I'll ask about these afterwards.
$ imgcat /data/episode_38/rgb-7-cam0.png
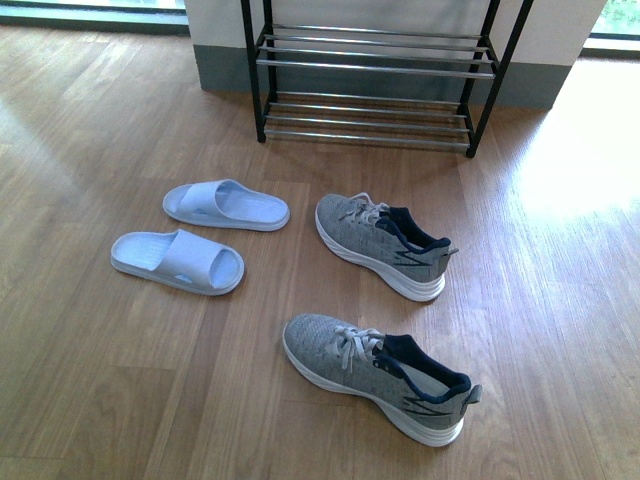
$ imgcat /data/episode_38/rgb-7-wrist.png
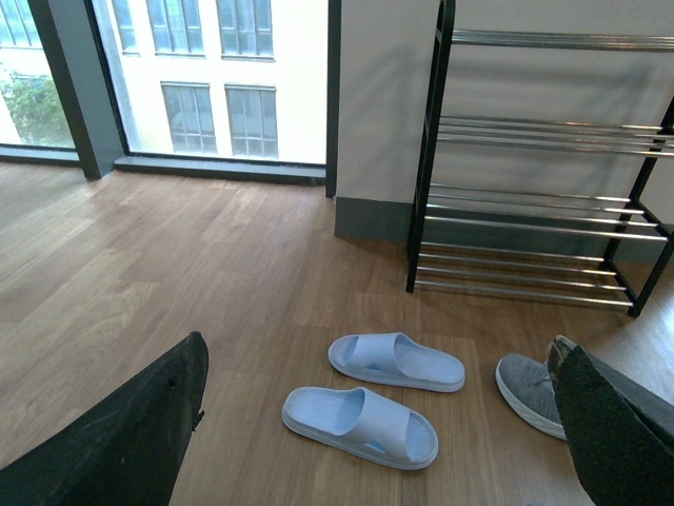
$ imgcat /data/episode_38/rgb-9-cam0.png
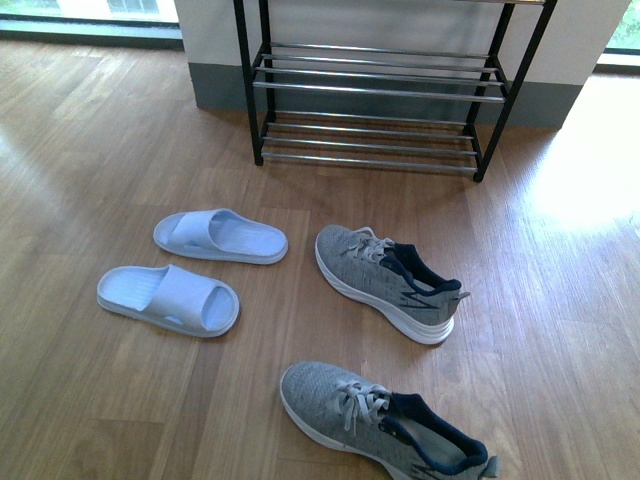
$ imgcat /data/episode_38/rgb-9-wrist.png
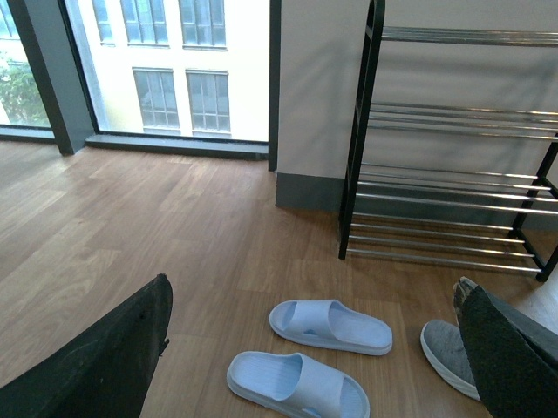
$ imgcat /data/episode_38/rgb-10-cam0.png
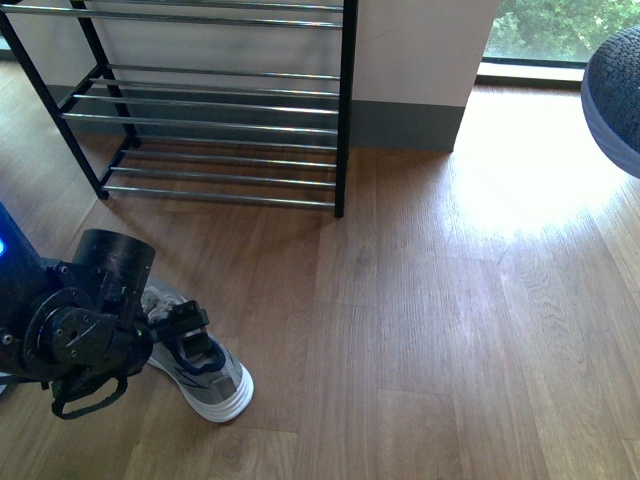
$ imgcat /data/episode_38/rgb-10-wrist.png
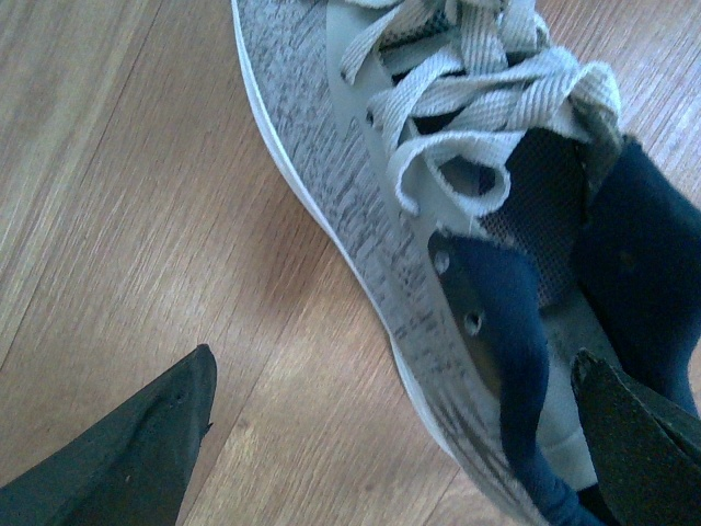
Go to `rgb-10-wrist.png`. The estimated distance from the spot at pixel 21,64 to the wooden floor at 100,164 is 4.7 centimeters.
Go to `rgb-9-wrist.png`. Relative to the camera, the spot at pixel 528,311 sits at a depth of 73.3 centimeters.
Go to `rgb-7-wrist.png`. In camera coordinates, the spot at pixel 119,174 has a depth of 140.6 centimeters.
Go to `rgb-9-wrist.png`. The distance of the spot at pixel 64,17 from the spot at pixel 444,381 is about 170.8 centimeters.
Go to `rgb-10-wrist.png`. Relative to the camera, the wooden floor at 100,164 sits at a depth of 17.7 centimeters.
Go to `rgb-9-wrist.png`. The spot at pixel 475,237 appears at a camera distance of 93.6 centimeters.
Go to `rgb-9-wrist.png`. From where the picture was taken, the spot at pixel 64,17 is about 134.1 centimeters away.
